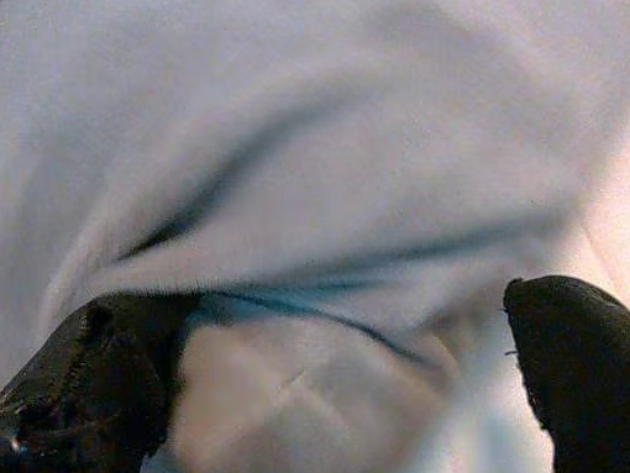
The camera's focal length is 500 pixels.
**what depth is pixel (95, 179) at
No need to be exact. Write numbers in words.**
Four inches.

**Is pixel (407, 216) or is pixel (136, 389) the farther one from the camera?**
Pixel (407, 216).

**As seen in the photo, which lies farther from the camera: pixel (379, 203) or pixel (84, 346)?**
Pixel (379, 203).

**Which is the closer of the two, pixel (58, 71) or pixel (8, 411)?**
Pixel (8, 411).

**How far do you reckon pixel (95, 179) is from pixel (8, 411)? No need to be exact. Write numbers in words.**
Two inches.

**In three-dimensional space, how far apart are pixel (407, 216) and pixel (136, 389)? No need to be exact. Write numbers in words.**
Two inches.

